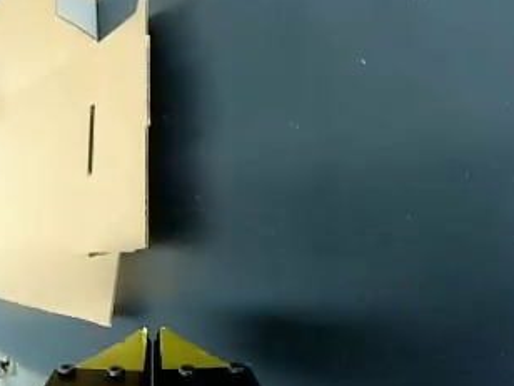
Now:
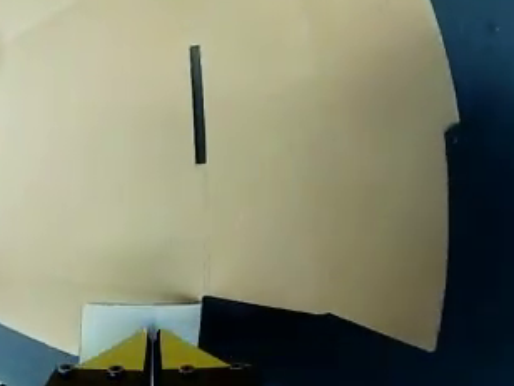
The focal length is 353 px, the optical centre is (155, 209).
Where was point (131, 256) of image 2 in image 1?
[65, 231]
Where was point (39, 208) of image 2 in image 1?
[20, 209]
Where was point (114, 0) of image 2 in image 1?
[62, 76]
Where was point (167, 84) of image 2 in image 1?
[84, 126]
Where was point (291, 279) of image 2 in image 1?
[139, 231]
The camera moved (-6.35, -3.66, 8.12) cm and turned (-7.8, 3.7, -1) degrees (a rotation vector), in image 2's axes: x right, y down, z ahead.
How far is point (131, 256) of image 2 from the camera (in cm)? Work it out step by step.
Same point in image 1: (65, 231)
Lens distortion: small
Without the rotation = (65, 231) rotated by (7.8, -3.7, 1) degrees = (40, 181)
Parallax in x = 40 − 131 = -91 px
Pixels from centre = 40 − 155 = -115 px
Depth = (focal length × move right − pixels from centre × move ahead) ÷ parallax = (353 × (-6.35) − (-115) × 8.12) ÷ (-91) = (-2241.55 − (-933.8)) ÷ (-91) = -1307.75 ÷ (-91) = 14.4 cm
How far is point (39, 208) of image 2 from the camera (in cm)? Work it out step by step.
Same point in image 1: (20, 209)
Lens distortion: too large to triangulate
Depth ≈ 17.5 cm
